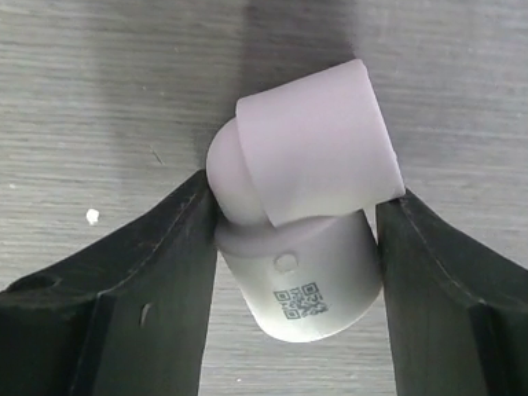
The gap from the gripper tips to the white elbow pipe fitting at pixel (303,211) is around 2.3cm.
